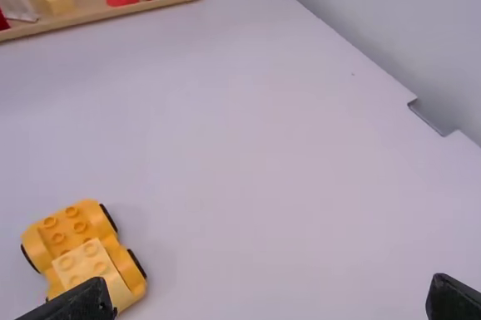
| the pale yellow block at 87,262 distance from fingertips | 17.2 centimetres |
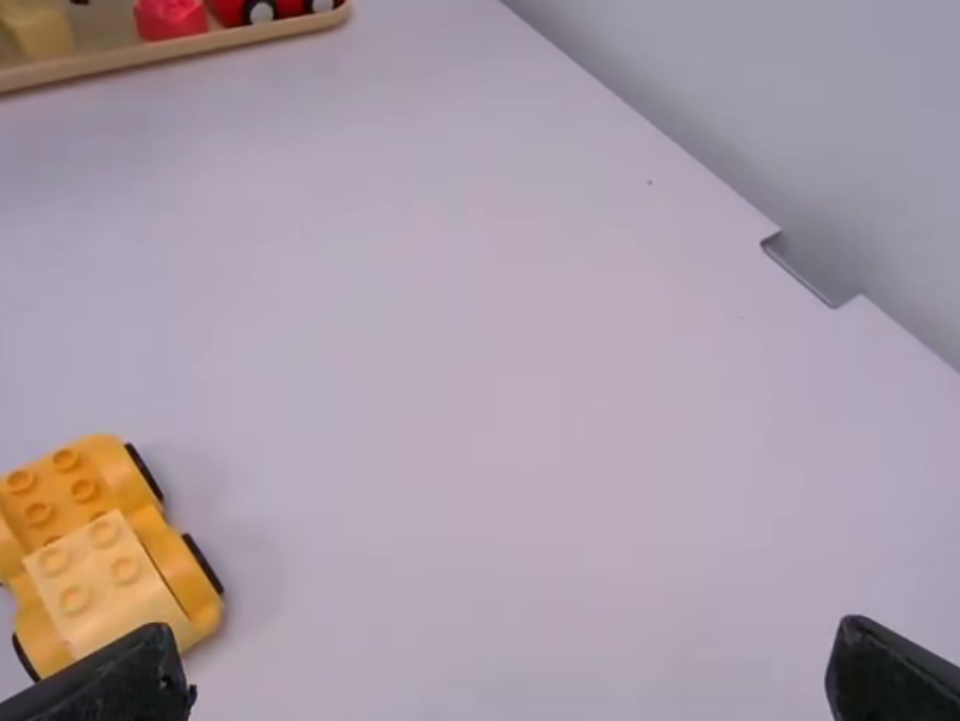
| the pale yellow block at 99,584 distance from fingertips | 17.4 centimetres |
